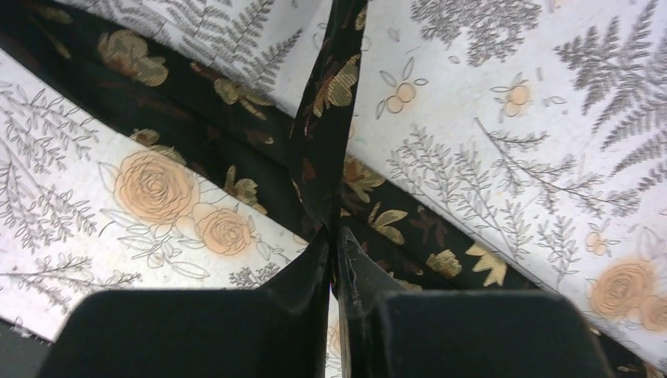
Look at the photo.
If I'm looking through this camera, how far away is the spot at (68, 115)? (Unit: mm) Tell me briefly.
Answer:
It's 158 mm away.
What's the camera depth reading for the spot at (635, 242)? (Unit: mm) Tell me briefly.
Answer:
The camera is 211 mm from the spot at (635, 242).
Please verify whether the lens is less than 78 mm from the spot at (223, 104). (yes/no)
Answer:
No
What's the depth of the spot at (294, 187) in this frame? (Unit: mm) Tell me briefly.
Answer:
The camera is 172 mm from the spot at (294, 187).
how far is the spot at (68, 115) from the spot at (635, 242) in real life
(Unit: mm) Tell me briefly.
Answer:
approx 326 mm
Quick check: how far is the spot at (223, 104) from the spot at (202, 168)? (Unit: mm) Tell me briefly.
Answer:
Approximately 31 mm.
